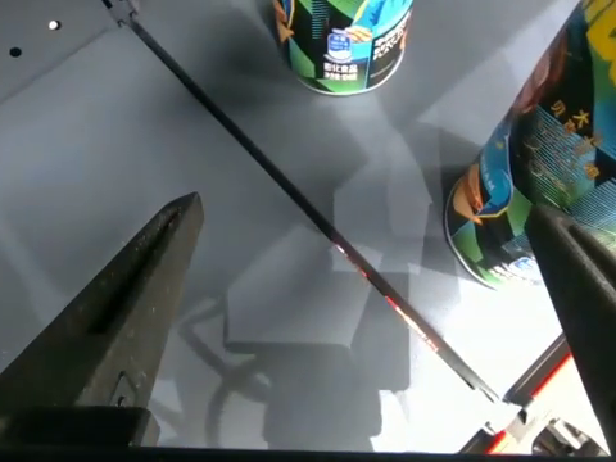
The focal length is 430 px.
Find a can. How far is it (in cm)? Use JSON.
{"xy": [340, 36], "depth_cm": 19.3}
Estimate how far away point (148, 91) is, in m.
0.240
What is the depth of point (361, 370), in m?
0.194
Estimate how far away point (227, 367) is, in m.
0.195
